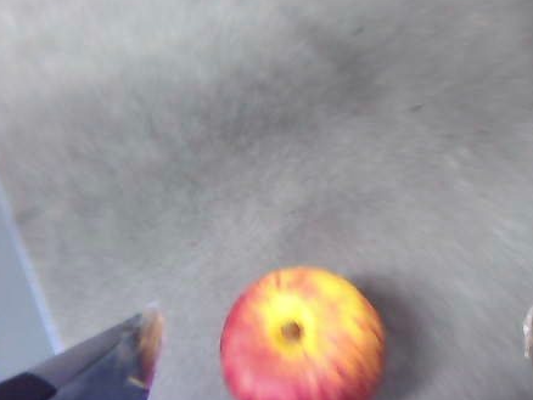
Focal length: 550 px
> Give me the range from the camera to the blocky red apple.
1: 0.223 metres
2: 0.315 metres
1: 0.223 metres
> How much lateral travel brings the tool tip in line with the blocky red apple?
0.018 metres left
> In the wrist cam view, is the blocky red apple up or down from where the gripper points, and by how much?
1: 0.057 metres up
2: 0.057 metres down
2: 0.057 metres down
